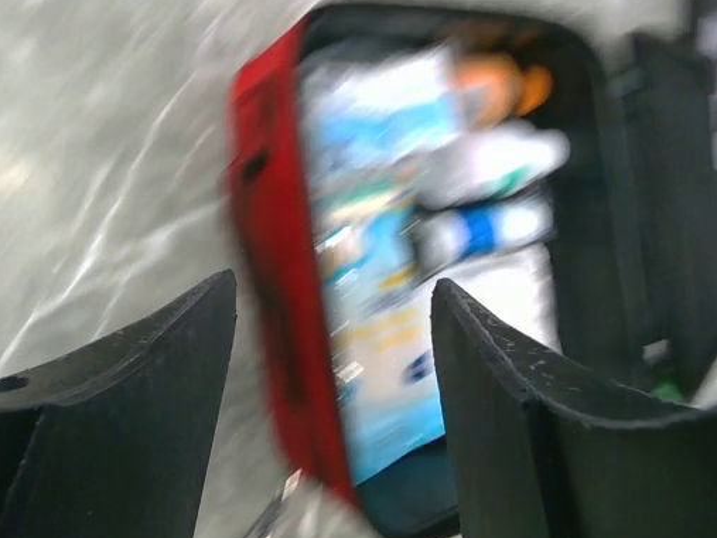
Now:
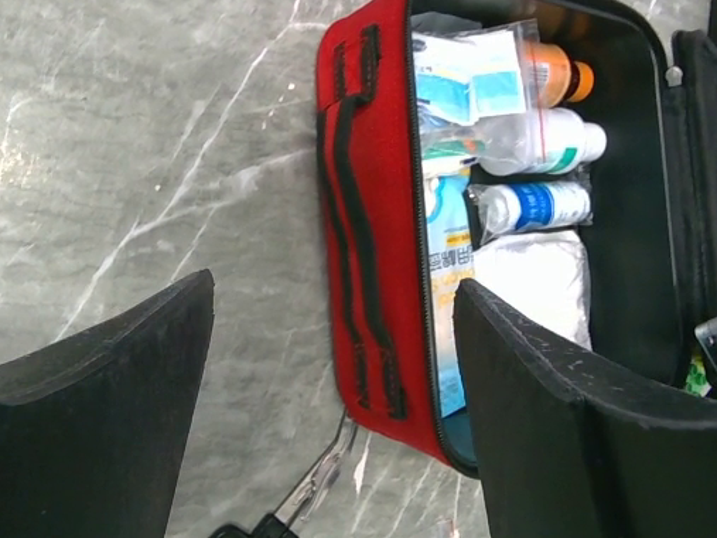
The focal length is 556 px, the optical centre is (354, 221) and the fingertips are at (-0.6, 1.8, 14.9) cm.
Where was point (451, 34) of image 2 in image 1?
[375, 60]
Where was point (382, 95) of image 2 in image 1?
[277, 156]
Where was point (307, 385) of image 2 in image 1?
[242, 444]
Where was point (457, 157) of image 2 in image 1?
[386, 197]
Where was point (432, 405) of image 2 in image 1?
[347, 470]
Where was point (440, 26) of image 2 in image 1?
[361, 53]
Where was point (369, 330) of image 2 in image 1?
[294, 387]
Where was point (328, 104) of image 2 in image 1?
[235, 158]
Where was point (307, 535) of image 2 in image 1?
out of view
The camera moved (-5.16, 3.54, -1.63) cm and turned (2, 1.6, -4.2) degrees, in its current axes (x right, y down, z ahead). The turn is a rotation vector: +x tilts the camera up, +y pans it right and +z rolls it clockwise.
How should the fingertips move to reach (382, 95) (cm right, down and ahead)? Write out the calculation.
Match in image 1: (277, 156)
Lens distortion: small
Corrected for the turn = (277, 156) rotated by (-2, -1.6, 4.2) degrees = (266, 169)
Disparity in x = 266 - 382 = -116 px
Pixels from centre = 266 - 354 = -88 px
Depth = (focal length * move right - pixels from centre * move ahead) / disparity = (556 * (-5.16) - (-88) * (-1.63)) / (-116) = (-2868.96 - 143.44) / (-116) = -3012.4 / (-116) = 26.0 cm
Right of the camera = (x - centre x) * depth / focal length = (382 - 354) * 26.0 / 556 = 1.3 cm
Down from the camera = (y - centre y) * depth / focal length = (95 - 221) * 26.0 / 556 = -5.9 cm
Offset = (right, down, depth) - fingertips = (1.3, -5.9, 26.0) - (-0.6, 1.8, 14.9) = (1.9, -7.7, 11.1) cm
Between the fingers? no
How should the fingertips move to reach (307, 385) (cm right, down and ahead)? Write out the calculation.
Match in image 1: (242, 444)
Lens distortion: small
Corrected for the turn = (242, 444) rotated by (-2, -1.6, 4.2) degrees = (207, 459)
Disparity in x = 207 - 307 = -100 px
Pixels from centre = 207 - 354 = -147 px
Depth = (focal length * move right - pixels from centre * move ahead) / disparity = (556 * (-5.16) - (-147) * (-1.63)) / (-100) = (-2868.96 - 239.61) / (-100) = -3108.57 / (-100) = 31.1 cm
Right of the camera = (x - centre x) * depth / focal length = (307 - 354) * 31.1 / 556 = -2.6 cm
Down from the camera = (y - centre y) * depth / focal length = (385 - 221) * 31.1 / 556 = 9.2 cm
Offset = (right, down, depth) - fingertips = (-2.6, 9.2, 31.1) - (-0.6, 1.8, 14.9) = (-2.0, 7.4, 16.2) cm
Between the fingers? no
